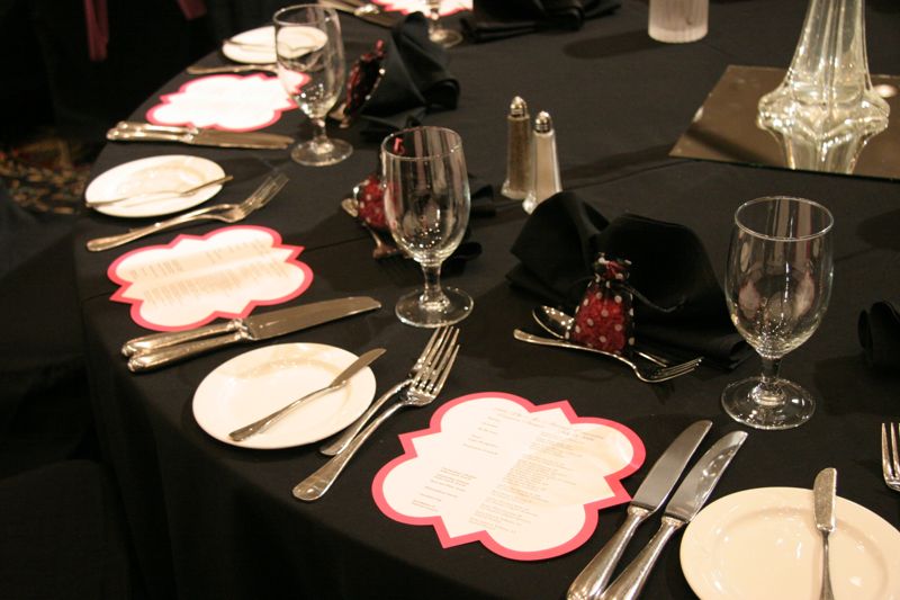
### Length of the silver dinner fork at (199, 215) (longest side)? Roughly is fine.
0.2 m

### The length of the pink scalloped menu card at (510, 475) is what? Roughly is fine.
0.2 m

### How far is the black cloth napkin at (651, 275) from me, looking through this camera? Roughly is fine.
1.3 m

### Does the wine glass at (776, 301) measure less than 0.1 m from side to side?
Yes

